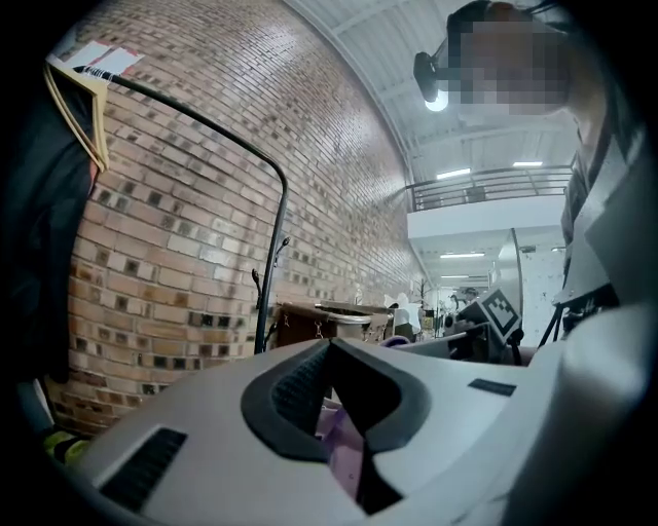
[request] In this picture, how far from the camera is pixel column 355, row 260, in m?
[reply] 1.348 m
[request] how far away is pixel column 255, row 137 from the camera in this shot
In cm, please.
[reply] 63.2 cm
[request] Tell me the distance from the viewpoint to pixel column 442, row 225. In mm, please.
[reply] 2929 mm
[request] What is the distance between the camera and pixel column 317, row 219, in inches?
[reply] 38.6 in
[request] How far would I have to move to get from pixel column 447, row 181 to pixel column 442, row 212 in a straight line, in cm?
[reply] 124.3 cm
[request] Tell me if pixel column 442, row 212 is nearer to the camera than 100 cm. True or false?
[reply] false
